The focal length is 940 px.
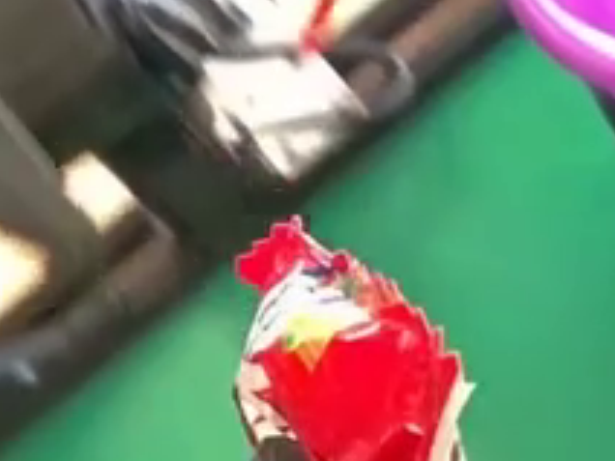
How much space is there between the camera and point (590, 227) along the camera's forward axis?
370 millimetres

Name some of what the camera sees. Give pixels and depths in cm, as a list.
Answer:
- red sweet (346,413): 8.9 cm

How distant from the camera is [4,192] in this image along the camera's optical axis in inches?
4.34

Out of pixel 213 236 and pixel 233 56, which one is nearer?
pixel 213 236

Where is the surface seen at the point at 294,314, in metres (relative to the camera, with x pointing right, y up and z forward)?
(-0.001, -0.009, 0.101)

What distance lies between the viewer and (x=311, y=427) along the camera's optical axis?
3.57 inches

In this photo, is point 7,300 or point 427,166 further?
point 7,300

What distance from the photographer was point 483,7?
0.463 metres

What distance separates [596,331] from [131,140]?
20.9 cm

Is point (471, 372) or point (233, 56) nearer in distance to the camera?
point (471, 372)

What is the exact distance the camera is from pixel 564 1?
288 mm

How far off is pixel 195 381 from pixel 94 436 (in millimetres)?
61

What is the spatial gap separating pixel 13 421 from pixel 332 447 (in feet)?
1.369

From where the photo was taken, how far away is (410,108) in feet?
1.520

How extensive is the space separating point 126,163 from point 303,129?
9.0 cm

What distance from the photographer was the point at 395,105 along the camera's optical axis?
0.458 meters

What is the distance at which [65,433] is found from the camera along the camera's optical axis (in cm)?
45.7

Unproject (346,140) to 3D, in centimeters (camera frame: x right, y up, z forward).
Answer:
(1.8, 4.2, 45.9)
